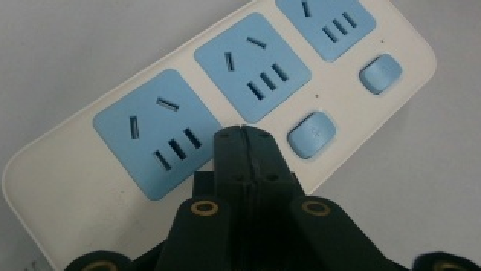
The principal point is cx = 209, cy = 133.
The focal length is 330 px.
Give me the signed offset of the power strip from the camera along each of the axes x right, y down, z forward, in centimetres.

[3.8, -2.6, 12.8]

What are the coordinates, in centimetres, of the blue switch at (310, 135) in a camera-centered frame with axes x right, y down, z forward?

[3.7, 0.1, 12.0]

